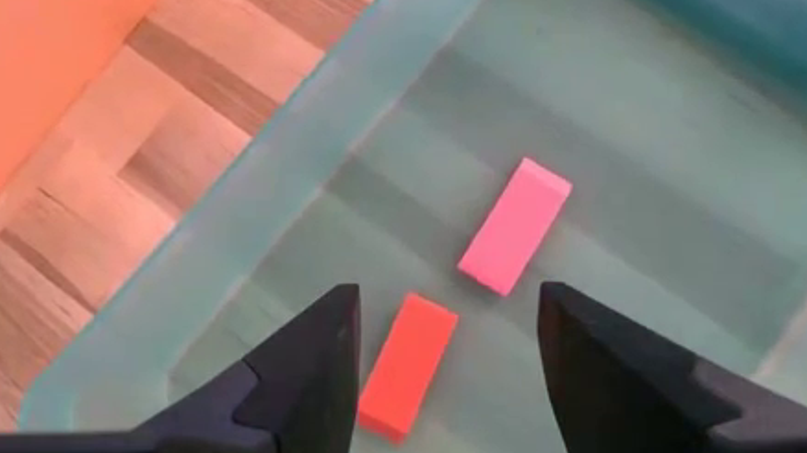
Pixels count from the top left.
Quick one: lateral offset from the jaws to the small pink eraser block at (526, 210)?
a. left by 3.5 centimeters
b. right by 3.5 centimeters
b.
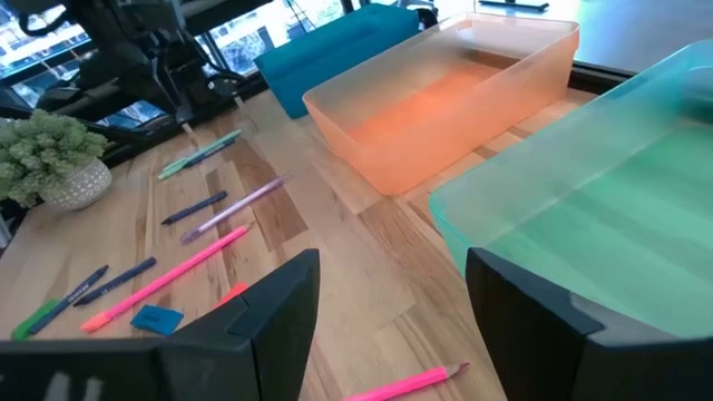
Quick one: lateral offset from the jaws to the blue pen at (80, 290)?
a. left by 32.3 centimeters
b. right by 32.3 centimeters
a.
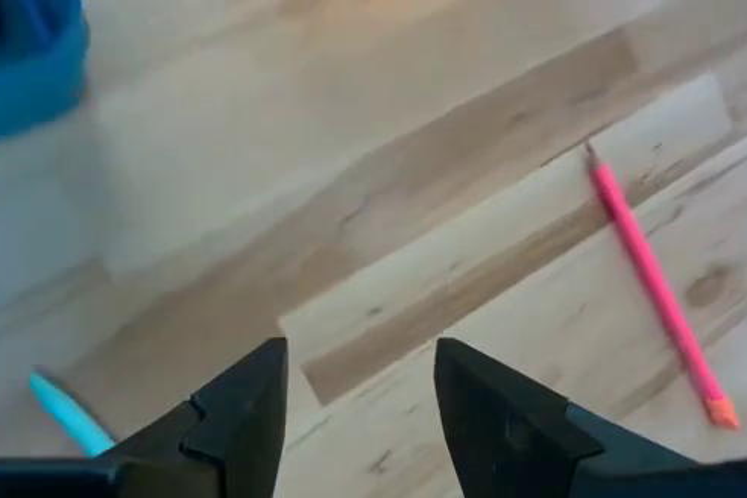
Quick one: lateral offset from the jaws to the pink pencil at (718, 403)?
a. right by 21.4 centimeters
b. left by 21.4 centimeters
a.
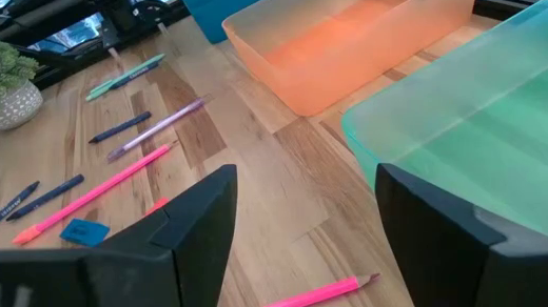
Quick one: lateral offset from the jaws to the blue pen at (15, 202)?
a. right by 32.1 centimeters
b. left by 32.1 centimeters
b.
